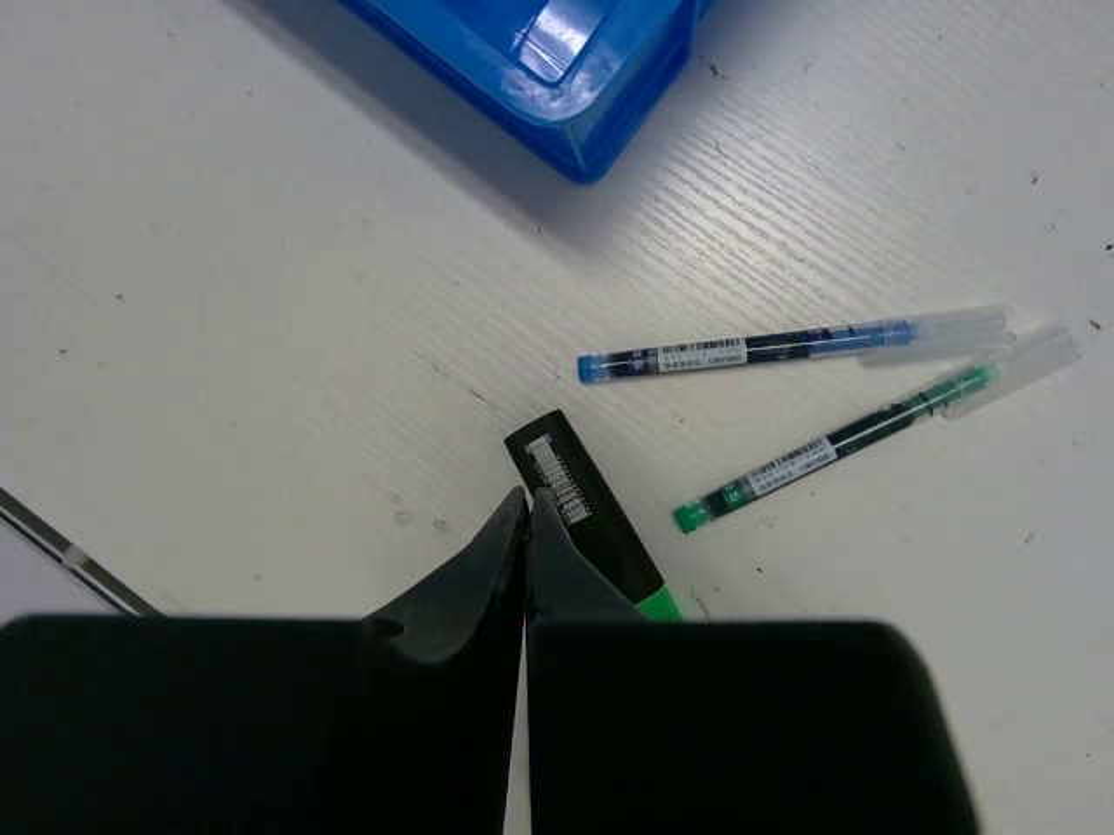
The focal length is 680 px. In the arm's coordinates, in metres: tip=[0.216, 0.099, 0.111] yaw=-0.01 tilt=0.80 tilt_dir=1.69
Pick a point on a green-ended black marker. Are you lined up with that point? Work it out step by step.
Green-ended black marker: at (547, 451)
Where the gripper would land if lowered vertically: (575, 451)
Offset right in the image: about -0.010 m
Offset up in the image: about 0.000 m
Image right, in the arm's axes = (cos(yaw), sin(yaw)) = (cos(-0.01), sin(-0.01)) = (1.000, -0.010)
Image up, in the arm's axes = (-sin(yaw), cos(yaw)) = (0.010, 1.000)
Move = offset right * image right + offset up * image up = -0.010 * (1.000, -0.010) + 0.000 * (0.010, 1.000) = (-0.010, 0.000) m
Target = tip + move = (0.216, 0.099) + (-0.010, 0.000) = (0.206, 0.099) m
Distance to move = sqrt((-0.010)^2 + 0.000^2) = 0.010 m
Lined up (within 0.02 m)? 0.010 < 0.02, so yes
